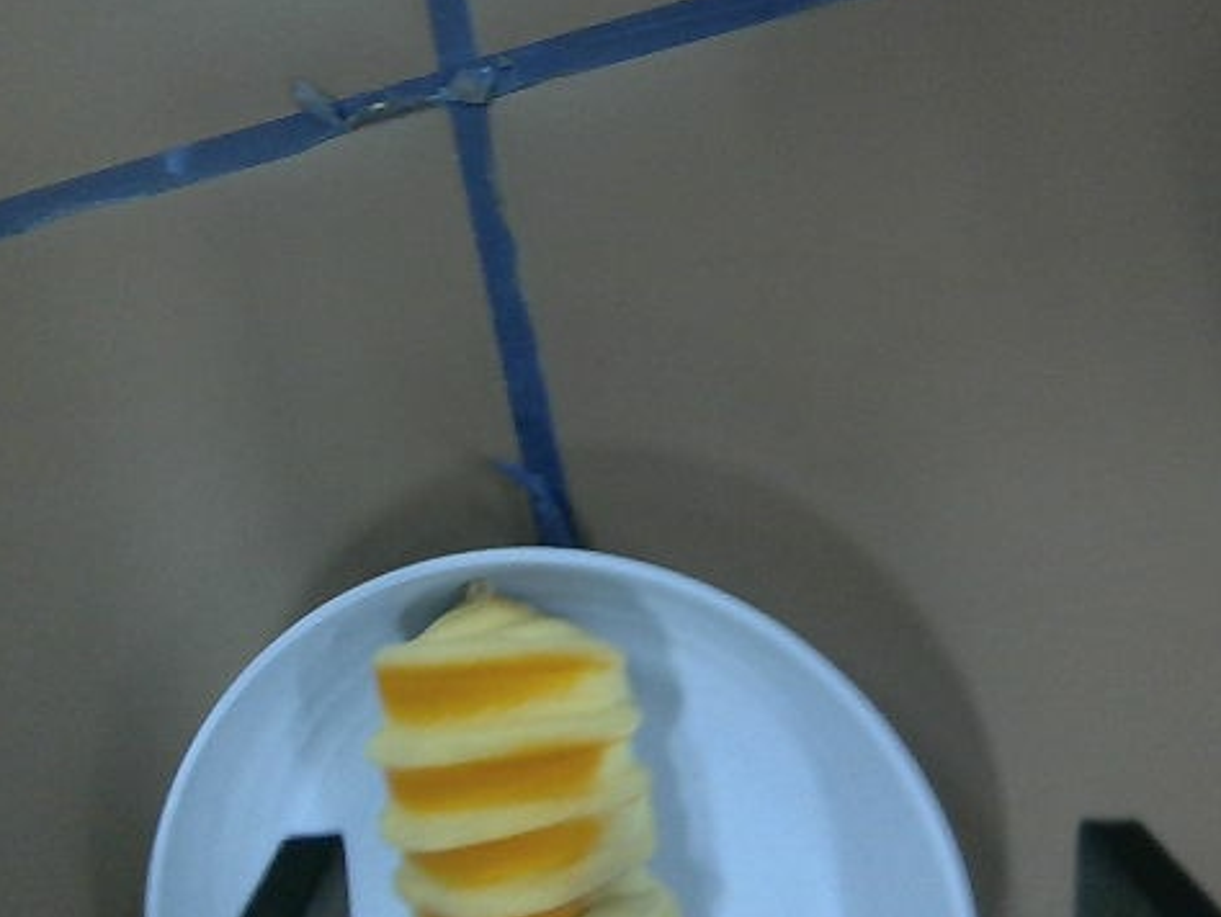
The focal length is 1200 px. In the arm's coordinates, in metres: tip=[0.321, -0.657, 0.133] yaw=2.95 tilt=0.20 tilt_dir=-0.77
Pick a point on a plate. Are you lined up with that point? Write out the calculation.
Plate: at (807, 859)
Spot straight below the gripper: (754, 671)
Offset right in the image ≈ 0.011 m
Offset up in the image ≈ -0.050 m
Image right, in the arm's axes = (cos(yaw), sin(yaw)) = (cos(2.95), sin(2.95)) = (-0.982, 0.190)
Image up, in the arm's axes = (-sin(yaw), cos(yaw)) = (-0.190, -0.982)
Move = offset right × image right + offset up × image up = 0.011 × (-0.982, 0.190) + (-0.050) × (-0.190, -0.982) = (-0.001, 0.051) m
New position = tip + move = (0.321, -0.657) + (-0.001, 0.051) = (0.320, -0.606) m
Distance to move = √((-0.001)² + 0.051²) = 0.051 m
Lined up (within 0.02 m)? 0.051 ≥ 0.02, so no
